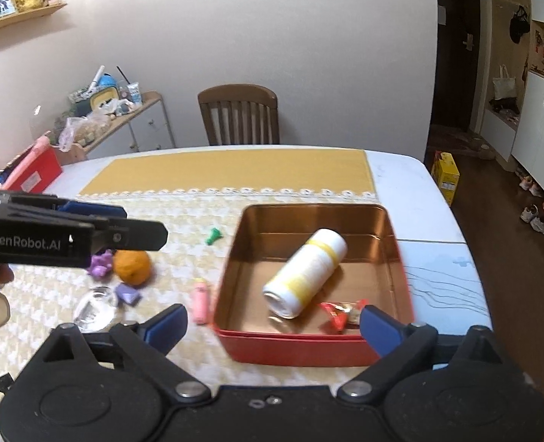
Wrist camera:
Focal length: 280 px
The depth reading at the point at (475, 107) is 88 inches.
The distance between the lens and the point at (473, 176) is 72 inches.
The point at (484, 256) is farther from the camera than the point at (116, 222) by 43 inches.
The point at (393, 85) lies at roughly 42 inches from the camera.
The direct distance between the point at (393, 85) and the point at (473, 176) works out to 52 inches.
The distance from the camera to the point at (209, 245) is 16 inches.
